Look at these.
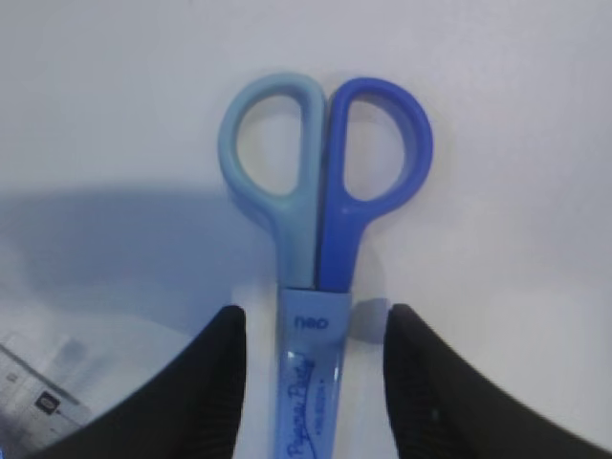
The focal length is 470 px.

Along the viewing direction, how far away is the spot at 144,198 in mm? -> 125 mm.
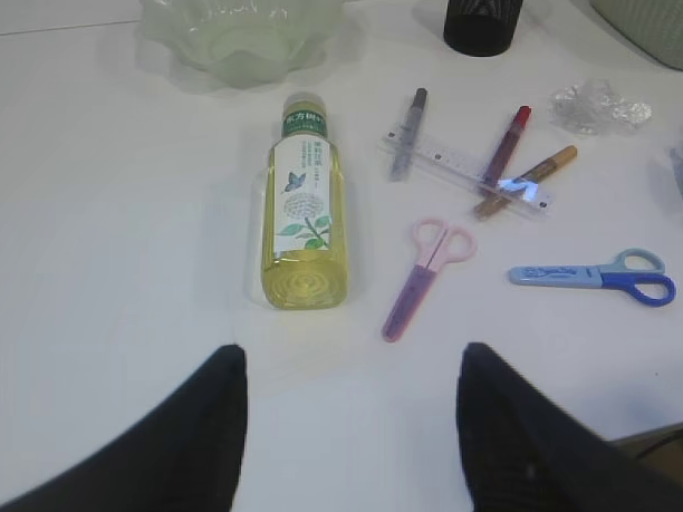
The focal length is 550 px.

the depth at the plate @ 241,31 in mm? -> Roughly 625 mm.
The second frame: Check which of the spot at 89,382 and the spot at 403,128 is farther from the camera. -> I think the spot at 403,128.
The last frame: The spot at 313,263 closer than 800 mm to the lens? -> yes
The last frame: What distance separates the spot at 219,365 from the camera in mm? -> I'd say 105 mm.
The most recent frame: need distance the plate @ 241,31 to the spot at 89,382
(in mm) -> They're about 426 mm apart.
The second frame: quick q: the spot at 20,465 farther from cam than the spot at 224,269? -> no
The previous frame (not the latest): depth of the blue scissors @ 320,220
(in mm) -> Roughly 121 mm.
